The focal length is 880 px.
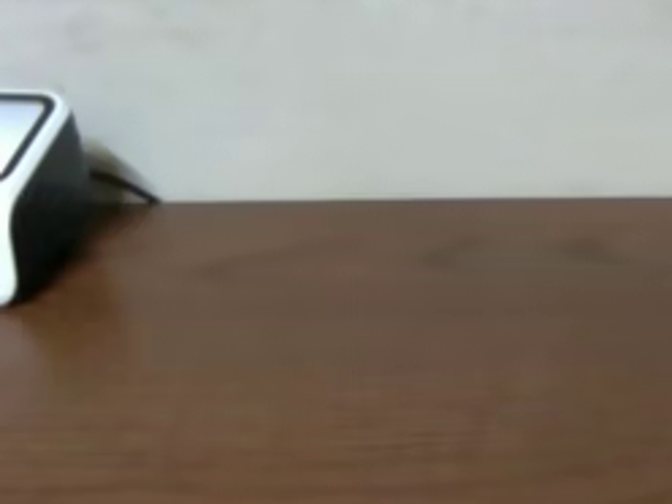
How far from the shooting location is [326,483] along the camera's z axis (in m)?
0.354

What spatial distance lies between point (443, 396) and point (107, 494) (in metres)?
0.146

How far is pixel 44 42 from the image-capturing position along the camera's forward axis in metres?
0.596

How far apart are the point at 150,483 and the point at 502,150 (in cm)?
32.9

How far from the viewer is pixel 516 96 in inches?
22.32

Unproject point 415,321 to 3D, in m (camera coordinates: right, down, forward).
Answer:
(0.043, 0.036, 0.461)

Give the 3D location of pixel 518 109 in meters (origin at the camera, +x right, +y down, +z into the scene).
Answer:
(0.120, -0.092, 0.571)

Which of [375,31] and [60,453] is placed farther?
[375,31]

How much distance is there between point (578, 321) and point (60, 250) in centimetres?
30.5

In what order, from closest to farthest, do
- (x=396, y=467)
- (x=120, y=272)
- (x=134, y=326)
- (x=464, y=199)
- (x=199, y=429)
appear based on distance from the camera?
(x=396, y=467) < (x=199, y=429) < (x=134, y=326) < (x=120, y=272) < (x=464, y=199)

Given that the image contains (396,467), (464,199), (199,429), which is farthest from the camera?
(464,199)

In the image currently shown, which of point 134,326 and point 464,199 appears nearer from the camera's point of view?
point 134,326

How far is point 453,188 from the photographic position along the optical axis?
0.600 meters

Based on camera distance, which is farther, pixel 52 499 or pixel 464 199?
pixel 464 199

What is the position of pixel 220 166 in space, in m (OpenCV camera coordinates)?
(-0.073, -0.056, 0.616)

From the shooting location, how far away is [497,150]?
23.01 inches

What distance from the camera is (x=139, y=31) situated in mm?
584

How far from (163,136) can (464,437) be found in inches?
12.98

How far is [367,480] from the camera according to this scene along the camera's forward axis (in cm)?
35.1

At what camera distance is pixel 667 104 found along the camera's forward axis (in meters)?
0.555

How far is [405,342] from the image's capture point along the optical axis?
443 mm

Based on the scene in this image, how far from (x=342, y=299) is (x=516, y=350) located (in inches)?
4.21

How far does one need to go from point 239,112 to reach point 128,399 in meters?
0.238
